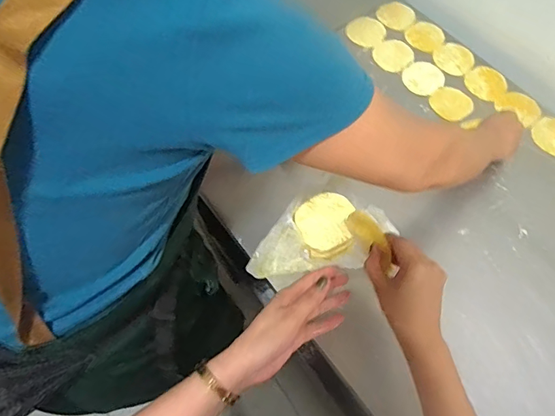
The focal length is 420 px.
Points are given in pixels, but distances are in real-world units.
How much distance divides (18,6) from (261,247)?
0.390 meters

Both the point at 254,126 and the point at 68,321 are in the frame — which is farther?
the point at 68,321

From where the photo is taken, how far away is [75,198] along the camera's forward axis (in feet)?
1.018

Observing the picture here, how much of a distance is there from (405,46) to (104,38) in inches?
27.81

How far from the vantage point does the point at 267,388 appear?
1338mm

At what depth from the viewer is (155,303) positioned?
48.4cm

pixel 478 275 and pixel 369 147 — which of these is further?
pixel 478 275

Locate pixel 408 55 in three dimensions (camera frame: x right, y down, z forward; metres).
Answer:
(0.265, -0.309, 0.793)

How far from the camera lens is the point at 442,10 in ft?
3.420

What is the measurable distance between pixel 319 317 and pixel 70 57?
354 millimetres

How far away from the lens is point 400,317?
0.420 metres

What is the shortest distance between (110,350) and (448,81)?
0.695 meters

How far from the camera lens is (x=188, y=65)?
0.864 ft

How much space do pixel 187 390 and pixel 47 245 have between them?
0.173 metres

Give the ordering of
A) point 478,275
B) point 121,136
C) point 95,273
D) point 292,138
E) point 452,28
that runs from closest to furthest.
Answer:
point 121,136 < point 292,138 < point 95,273 < point 478,275 < point 452,28

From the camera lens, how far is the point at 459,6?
40.12 inches

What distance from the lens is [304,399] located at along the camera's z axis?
1.332m

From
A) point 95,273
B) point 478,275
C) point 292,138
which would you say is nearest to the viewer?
point 292,138

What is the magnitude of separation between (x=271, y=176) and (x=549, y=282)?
0.460m

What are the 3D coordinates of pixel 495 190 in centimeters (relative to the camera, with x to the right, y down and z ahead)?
(36.3, -2.8, 65.3)

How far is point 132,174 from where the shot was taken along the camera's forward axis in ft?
1.027

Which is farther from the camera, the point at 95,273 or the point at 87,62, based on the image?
the point at 95,273

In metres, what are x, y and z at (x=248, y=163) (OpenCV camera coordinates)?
(-0.021, -0.035, 0.333)
